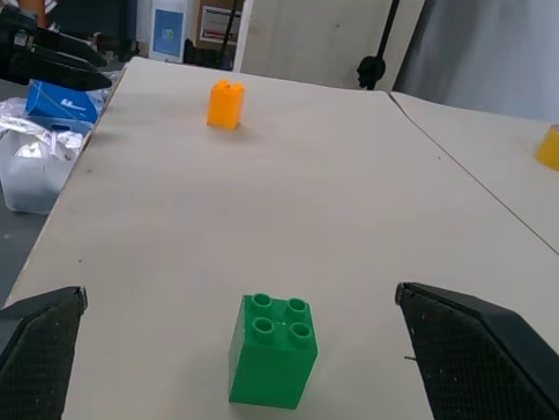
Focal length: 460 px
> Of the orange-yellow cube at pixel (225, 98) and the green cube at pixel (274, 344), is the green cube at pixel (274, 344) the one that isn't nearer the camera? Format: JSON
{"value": "no"}
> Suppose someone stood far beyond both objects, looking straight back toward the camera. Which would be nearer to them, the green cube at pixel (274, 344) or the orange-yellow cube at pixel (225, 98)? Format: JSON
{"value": "the orange-yellow cube"}
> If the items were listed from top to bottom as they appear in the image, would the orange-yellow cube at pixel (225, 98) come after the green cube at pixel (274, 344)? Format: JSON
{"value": "no"}
